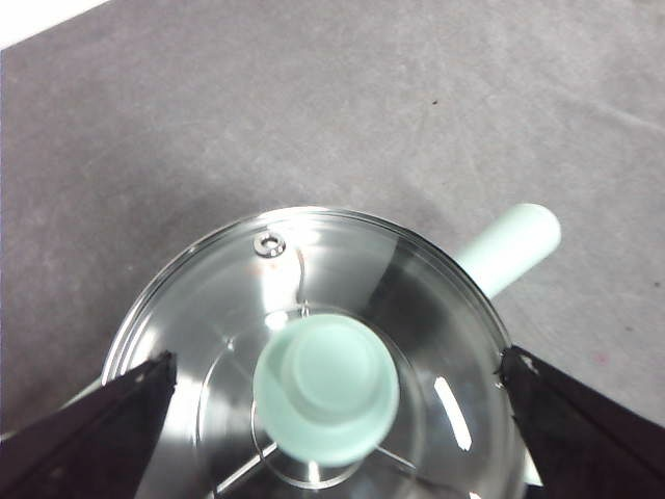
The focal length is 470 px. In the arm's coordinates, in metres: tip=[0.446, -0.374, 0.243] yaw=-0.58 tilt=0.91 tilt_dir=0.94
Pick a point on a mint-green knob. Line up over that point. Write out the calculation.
Mint-green knob: at (327, 388)
Spot straight below the gripper: (339, 384)
Gap right in the image ≈ -0.004 m
Gap up in the image ≈ -0.001 m
Image right, in the arm's axes = (cos(yaw), sin(yaw)) = (cos(-0.58), sin(-0.58)) = (0.836, -0.548)
Image up, in the arm's axes = (-sin(yaw), cos(yaw)) = (0.548, 0.836)
Move = gap right × image right + gap up × image up = -0.004 × (0.836, -0.548) + (-0.001) × (0.548, 0.836) = (-0.004, 0.001) m
New position = tip + move = (0.446, -0.374) + (-0.004, 0.001) = (0.442, -0.373) m
Distance to move = √((-0.004)² + 0.001²) = 0.004 m
Lined up to begin with (within 0.02 m)? 0.004 < 0.02, so yes
